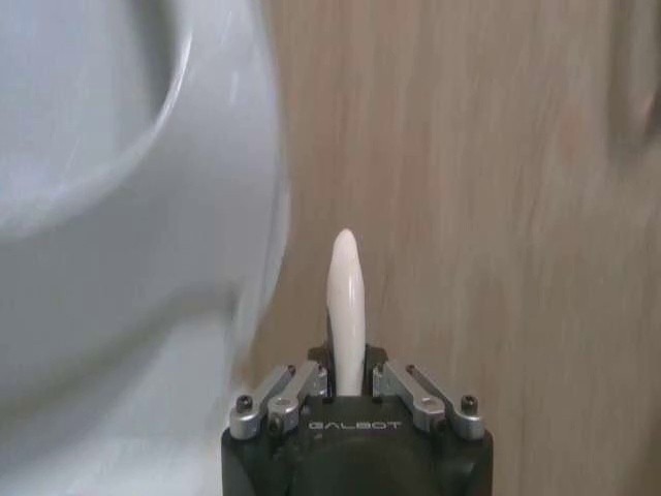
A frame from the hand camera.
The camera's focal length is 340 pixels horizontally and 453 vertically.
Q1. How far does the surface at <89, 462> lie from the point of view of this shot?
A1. ~7.8 in

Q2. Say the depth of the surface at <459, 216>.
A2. ~16.0 in

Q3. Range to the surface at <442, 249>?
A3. ~16.4 in

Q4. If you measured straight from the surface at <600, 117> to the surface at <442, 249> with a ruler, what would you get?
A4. ~7.4 in

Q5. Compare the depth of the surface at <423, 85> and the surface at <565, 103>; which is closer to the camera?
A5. the surface at <565, 103>

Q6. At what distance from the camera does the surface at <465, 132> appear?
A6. ~16.1 in

